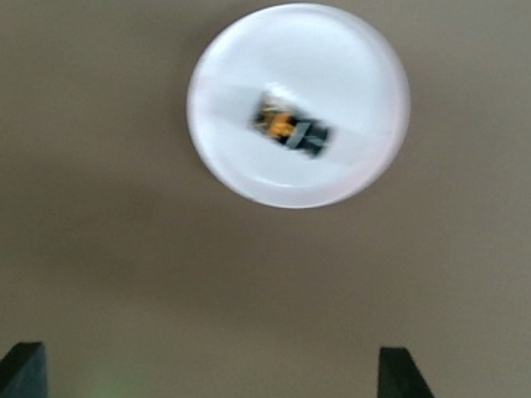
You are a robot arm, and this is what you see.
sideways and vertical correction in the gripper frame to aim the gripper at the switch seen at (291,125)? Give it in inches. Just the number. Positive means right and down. [1.8, -1.9]
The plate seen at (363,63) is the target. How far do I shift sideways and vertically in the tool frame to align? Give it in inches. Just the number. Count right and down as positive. [4.2, -3.9]
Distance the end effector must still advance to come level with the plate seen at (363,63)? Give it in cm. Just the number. 33.6
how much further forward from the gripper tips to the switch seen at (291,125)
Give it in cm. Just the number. 32.5
